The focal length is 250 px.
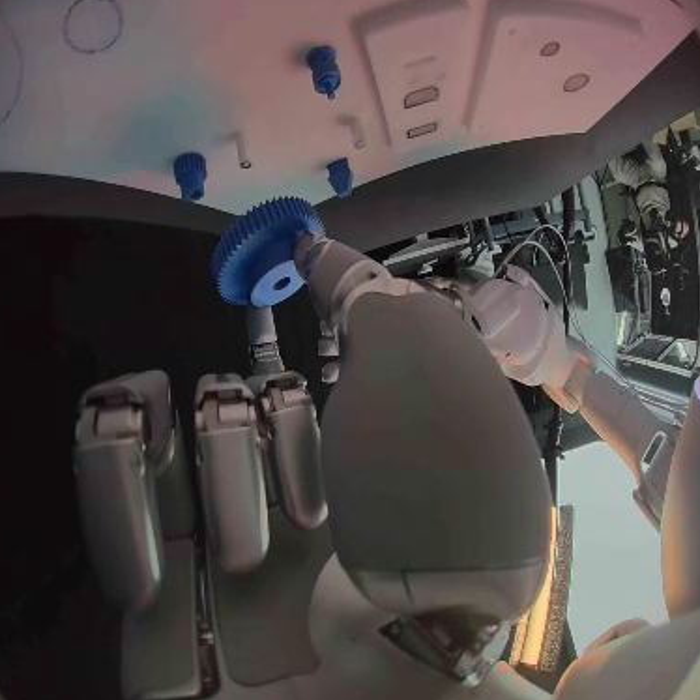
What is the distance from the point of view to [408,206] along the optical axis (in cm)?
37.1

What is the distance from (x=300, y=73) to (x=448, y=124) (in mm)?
121

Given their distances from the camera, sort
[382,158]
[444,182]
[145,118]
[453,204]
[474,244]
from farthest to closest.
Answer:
[474,244], [453,204], [444,182], [382,158], [145,118]

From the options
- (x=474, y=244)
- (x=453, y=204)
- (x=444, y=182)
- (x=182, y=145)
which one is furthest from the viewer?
(x=474, y=244)

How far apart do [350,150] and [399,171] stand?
87 millimetres

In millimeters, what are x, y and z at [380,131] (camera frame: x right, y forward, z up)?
(26, 170, 136)

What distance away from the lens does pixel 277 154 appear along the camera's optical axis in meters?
0.164

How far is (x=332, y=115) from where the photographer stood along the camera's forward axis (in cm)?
14.0

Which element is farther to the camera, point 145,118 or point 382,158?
point 382,158

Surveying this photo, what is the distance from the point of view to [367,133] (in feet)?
0.553

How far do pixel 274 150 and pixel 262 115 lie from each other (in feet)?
0.126

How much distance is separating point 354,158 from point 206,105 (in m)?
0.134

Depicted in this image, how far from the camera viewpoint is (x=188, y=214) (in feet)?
0.695

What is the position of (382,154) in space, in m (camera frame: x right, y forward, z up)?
(0.032, 0.205, 0.143)

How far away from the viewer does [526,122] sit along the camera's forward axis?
6.14 inches

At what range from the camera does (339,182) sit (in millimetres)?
199

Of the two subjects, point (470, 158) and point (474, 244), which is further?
point (474, 244)

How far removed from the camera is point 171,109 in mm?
87

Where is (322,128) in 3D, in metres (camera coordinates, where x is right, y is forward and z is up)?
(-0.017, 0.151, 0.124)

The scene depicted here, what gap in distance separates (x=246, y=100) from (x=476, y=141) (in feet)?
0.663

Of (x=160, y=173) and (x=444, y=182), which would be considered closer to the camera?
(x=160, y=173)

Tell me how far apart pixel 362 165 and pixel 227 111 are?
14.0cm

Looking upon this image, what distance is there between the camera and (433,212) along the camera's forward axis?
1.387 feet
